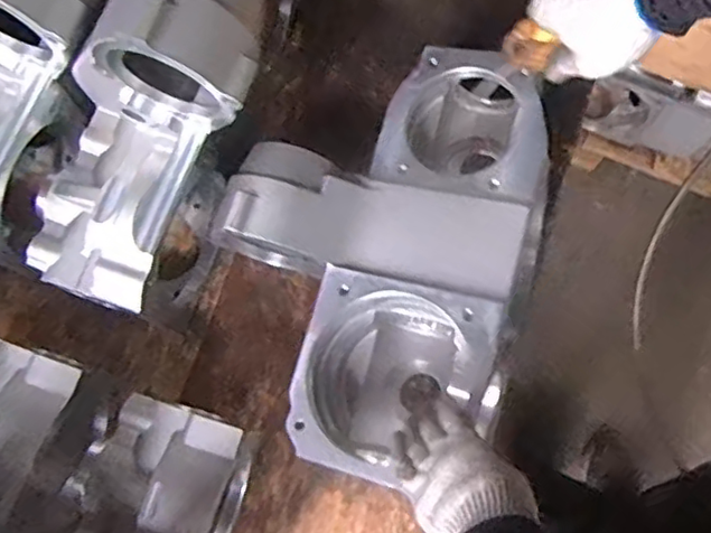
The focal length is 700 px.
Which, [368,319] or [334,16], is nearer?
[368,319]

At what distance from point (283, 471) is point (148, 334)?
23.7 centimetres

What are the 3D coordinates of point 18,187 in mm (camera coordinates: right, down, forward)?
(-399, -94, 847)

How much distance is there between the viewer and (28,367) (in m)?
0.681

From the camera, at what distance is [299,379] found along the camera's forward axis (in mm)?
694

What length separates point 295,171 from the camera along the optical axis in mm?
723

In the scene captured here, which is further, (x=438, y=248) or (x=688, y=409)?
(x=688, y=409)

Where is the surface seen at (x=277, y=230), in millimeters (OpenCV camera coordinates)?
(-79, -37, 710)

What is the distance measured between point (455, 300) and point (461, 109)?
0.280m

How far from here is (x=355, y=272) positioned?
0.711m

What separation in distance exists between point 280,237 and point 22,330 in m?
0.383

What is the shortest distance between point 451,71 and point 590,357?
0.870 m

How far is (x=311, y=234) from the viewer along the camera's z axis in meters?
0.716

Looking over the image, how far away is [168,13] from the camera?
572mm

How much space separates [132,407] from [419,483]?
309 mm

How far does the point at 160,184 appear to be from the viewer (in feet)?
2.319

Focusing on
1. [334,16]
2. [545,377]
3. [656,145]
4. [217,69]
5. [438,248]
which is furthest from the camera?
[545,377]

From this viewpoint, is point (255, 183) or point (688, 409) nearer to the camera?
point (255, 183)

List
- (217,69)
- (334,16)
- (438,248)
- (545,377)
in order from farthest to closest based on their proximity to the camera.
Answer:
(545,377)
(334,16)
(438,248)
(217,69)

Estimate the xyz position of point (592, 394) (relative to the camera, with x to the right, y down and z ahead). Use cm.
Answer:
(48.6, 26.3, 141.8)

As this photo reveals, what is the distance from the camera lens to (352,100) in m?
0.889

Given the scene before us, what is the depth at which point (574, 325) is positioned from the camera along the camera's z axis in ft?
4.741

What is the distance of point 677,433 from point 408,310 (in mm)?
955
